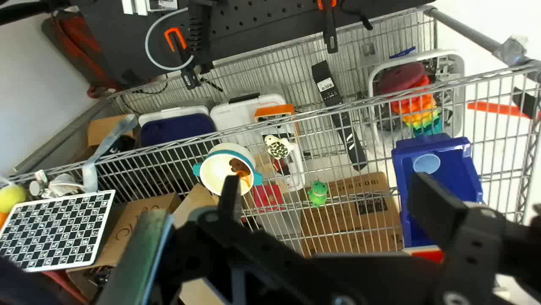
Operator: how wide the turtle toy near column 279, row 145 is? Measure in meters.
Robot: Looks like 0.065 m.
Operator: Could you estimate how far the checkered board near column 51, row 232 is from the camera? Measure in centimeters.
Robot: Approximately 77.5 cm.
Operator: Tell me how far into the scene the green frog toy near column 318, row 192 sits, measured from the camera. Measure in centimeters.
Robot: 73.5 cm from the camera.
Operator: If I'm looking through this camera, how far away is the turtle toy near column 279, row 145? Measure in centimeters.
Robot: 68.2 cm.
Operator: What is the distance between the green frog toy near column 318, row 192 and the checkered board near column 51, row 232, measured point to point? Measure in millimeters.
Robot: Approximately 669 mm.
